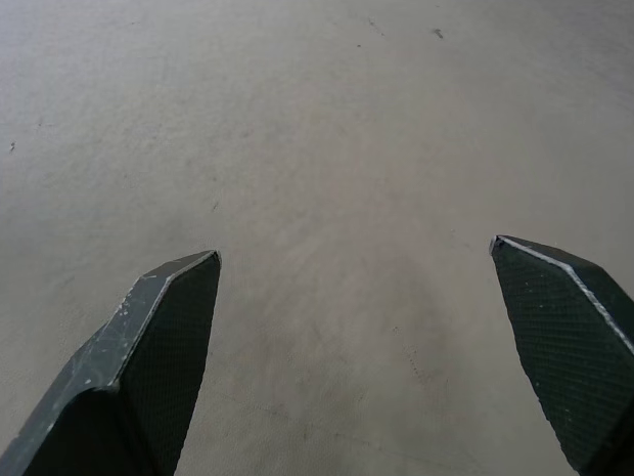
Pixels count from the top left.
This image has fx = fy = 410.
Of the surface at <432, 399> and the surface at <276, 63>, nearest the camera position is the surface at <432, 399>.
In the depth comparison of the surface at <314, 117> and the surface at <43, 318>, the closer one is the surface at <43, 318>.
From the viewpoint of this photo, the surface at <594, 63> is 228 mm away.
